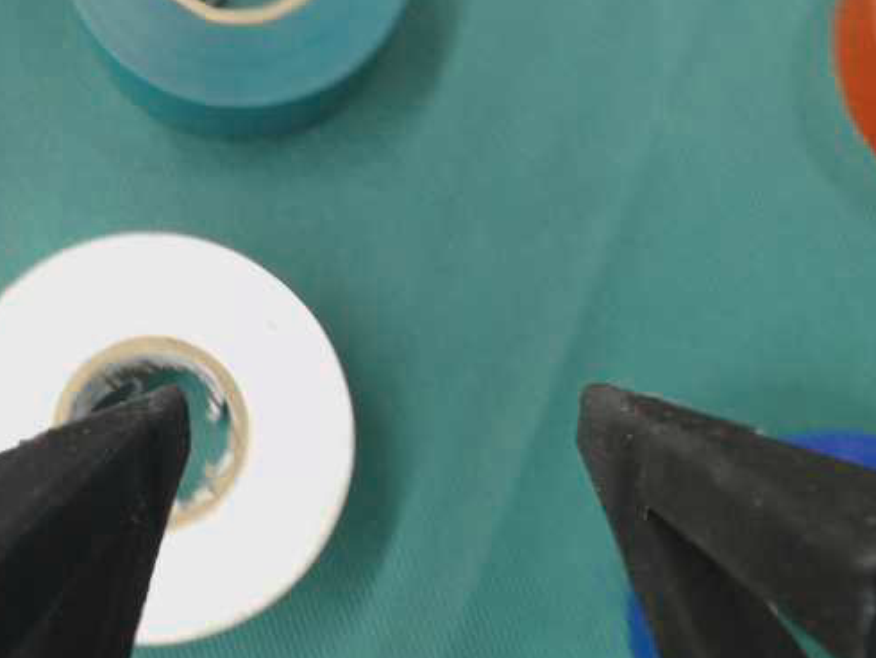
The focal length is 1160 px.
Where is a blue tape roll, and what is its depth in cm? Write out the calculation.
Location: (210, 77)
Edges: (92, 34), (387, 34)
Apparent size = 387 − 92 = 295 px
Actual size ≈ 5.9 cm
Distance from the camera = focal length × actual size / apparent size = 1160 × 5.9 / 295 = 23.2 cm
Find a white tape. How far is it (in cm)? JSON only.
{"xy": [138, 295], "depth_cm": 22.3}
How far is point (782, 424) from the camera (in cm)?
24.4
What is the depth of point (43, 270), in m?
0.223
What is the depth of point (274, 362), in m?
0.222
